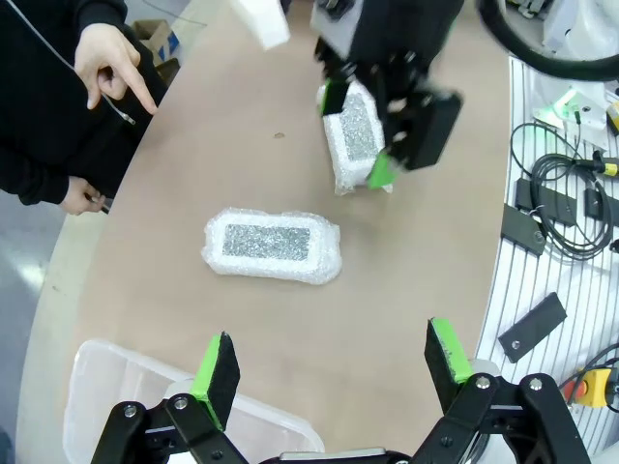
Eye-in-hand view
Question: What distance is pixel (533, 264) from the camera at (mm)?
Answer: Estimated at 580 mm.

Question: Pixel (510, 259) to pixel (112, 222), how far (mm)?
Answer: That's roughly 711 mm.

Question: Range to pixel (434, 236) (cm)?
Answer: Estimated at 46.6 cm.

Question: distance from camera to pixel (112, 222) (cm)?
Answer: It's 51.4 cm away.

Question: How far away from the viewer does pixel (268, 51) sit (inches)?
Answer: 22.5 in from the camera.

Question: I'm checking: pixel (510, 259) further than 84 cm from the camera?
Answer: No

